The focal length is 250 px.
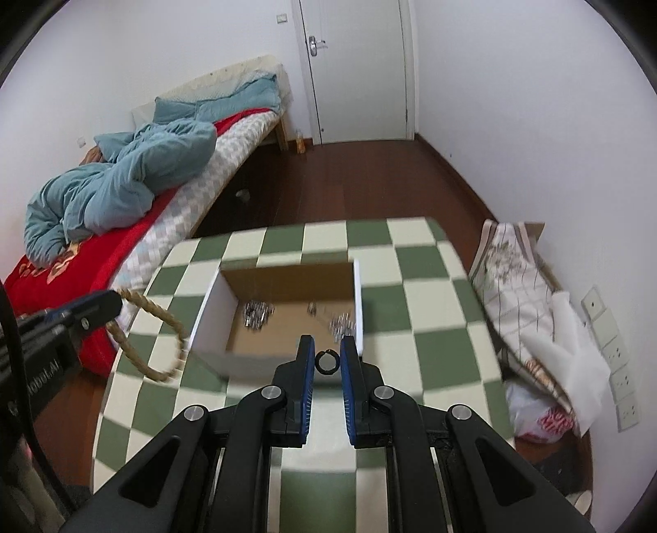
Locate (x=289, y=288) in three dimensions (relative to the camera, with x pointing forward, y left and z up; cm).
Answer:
(32.7, 4.8, -1.2)

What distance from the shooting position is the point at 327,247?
0.42m

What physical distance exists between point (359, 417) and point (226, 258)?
42.3 centimetres

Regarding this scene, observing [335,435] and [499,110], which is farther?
[499,110]

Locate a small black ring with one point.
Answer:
[327,362]

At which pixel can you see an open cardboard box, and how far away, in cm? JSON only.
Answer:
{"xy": [287, 279], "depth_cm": 31.6}

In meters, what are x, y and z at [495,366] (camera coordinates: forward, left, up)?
(0.245, -0.206, -0.107)

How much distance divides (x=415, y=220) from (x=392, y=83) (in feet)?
6.44

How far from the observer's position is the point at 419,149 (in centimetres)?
183.6

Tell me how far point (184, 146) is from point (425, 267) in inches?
25.68

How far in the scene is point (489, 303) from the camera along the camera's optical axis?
1.939ft

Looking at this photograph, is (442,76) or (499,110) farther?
(442,76)

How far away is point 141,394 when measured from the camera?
0.26m

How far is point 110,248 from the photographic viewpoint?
0.44m

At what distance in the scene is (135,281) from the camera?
0.43 meters

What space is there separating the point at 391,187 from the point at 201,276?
130.6 centimetres

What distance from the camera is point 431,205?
1.26 m

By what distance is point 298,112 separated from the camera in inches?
72.73

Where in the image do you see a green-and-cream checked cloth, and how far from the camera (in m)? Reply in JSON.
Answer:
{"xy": [419, 328], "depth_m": 0.298}

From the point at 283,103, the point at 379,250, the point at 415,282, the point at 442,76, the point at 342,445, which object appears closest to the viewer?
the point at 342,445
